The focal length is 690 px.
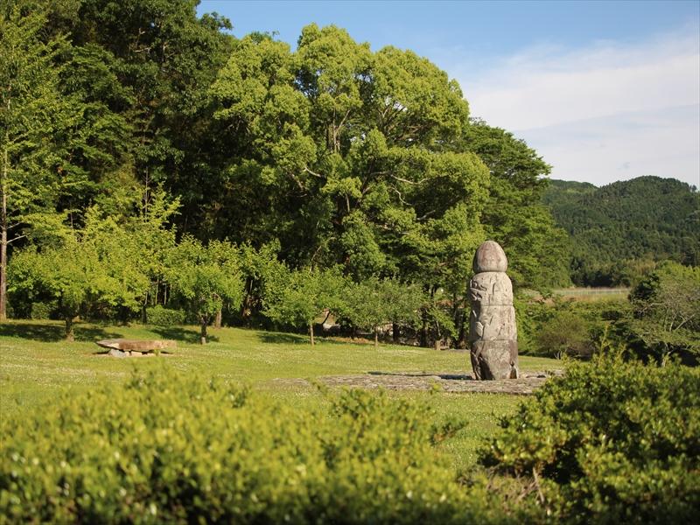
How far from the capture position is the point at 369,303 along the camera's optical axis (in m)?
38.7

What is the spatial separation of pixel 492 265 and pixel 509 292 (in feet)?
3.15

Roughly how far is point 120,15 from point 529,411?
42875 mm

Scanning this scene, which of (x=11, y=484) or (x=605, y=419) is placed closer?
(x=11, y=484)

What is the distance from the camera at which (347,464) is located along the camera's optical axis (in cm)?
547

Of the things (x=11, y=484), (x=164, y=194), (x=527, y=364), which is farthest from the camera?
(x=164, y=194)

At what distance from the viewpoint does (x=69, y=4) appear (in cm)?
4134

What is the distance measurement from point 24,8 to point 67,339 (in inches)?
837

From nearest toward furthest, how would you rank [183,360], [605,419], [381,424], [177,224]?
1. [381,424]
2. [605,419]
3. [183,360]
4. [177,224]

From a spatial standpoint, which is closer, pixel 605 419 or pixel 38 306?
pixel 605 419

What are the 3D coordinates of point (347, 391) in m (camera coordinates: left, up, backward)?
(0.02, -1.43, -7.66)

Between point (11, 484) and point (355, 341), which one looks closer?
point (11, 484)

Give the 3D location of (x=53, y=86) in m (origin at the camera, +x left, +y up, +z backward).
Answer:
(15.98, 9.51, -37.28)

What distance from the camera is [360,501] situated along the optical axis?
5.00 m

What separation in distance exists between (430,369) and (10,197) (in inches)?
869

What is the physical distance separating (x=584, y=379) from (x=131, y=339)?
28.4 metres

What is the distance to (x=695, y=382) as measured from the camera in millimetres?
7965

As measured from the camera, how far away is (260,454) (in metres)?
5.16

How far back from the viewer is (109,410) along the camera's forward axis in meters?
5.92

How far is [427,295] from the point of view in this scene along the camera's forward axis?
45938 millimetres

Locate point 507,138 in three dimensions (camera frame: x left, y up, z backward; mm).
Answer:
(-11656, 9137, -51000)

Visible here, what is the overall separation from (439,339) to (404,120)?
1471cm

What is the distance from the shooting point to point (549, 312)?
54.5m
